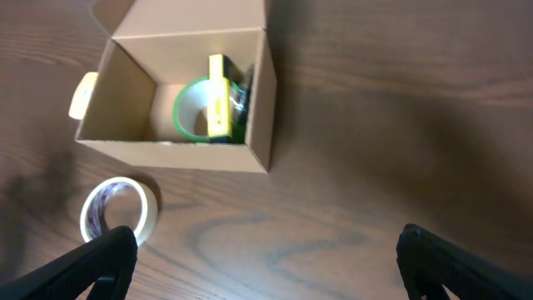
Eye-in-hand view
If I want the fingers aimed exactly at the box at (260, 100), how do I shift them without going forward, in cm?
left by 0.5 centimeters and up by 0.0 centimeters

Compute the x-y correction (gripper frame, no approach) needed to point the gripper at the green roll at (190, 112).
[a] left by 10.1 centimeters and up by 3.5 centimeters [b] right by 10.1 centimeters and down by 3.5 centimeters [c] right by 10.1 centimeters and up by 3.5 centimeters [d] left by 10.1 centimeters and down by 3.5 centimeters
d

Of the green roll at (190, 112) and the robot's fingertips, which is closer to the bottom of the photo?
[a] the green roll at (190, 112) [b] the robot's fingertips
b

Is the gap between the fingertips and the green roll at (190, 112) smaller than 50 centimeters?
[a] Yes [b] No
a

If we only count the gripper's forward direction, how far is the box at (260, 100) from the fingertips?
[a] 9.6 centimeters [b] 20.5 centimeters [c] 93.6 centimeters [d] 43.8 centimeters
b

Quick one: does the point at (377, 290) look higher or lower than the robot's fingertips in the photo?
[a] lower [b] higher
a

